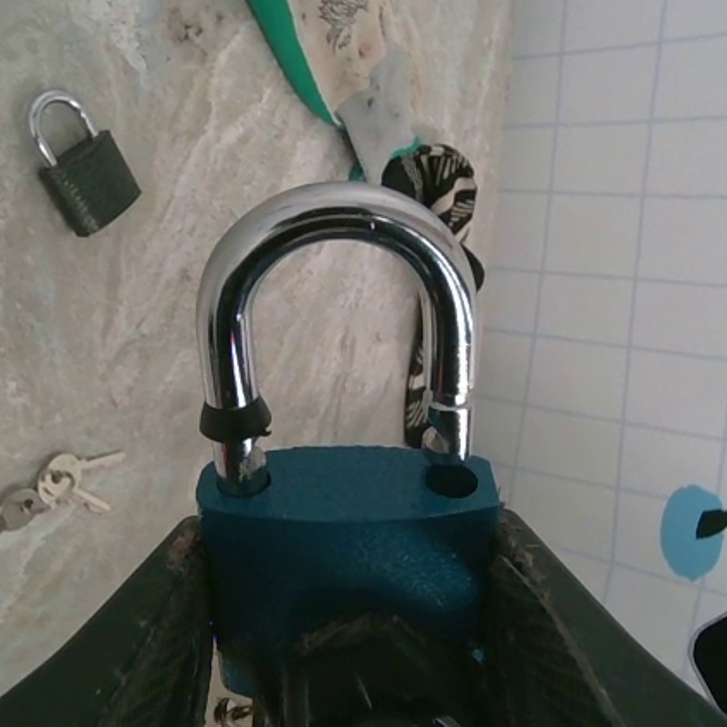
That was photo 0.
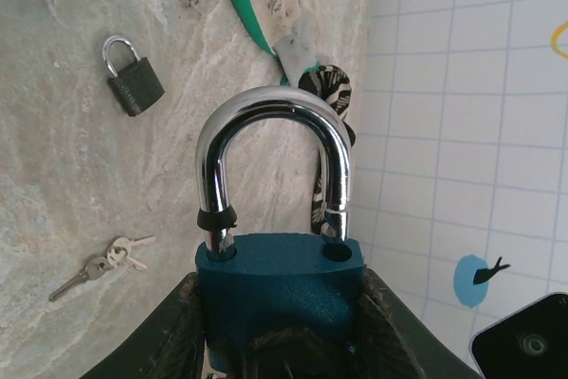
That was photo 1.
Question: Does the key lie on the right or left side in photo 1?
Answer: left

